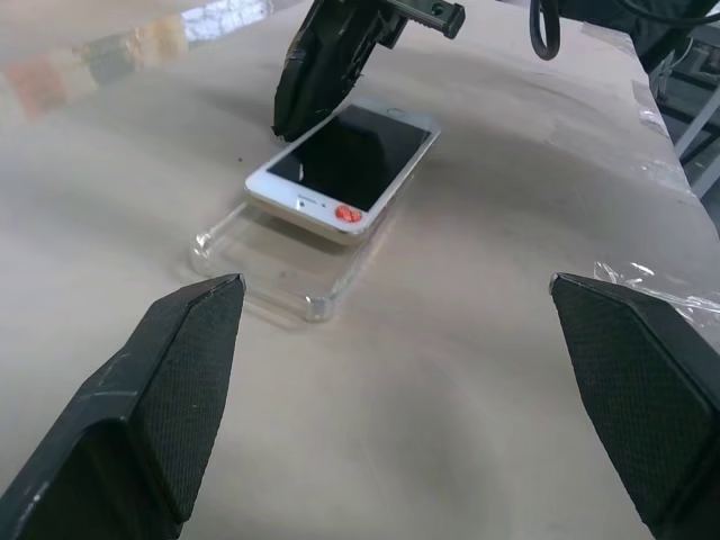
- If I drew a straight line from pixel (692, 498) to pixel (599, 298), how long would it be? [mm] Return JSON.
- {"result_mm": 34}
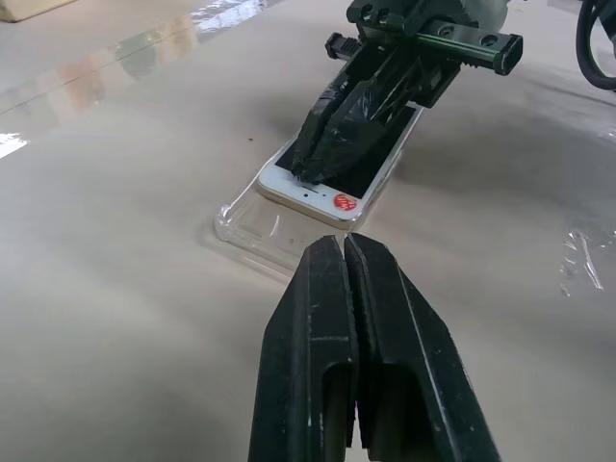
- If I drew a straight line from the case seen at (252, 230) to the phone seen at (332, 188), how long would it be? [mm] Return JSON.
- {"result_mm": 43}
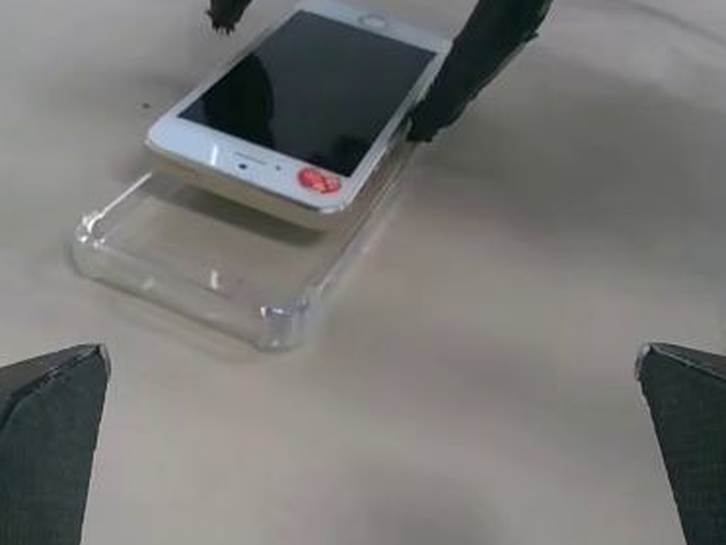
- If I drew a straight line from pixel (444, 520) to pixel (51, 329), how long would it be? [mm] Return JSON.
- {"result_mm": 87}
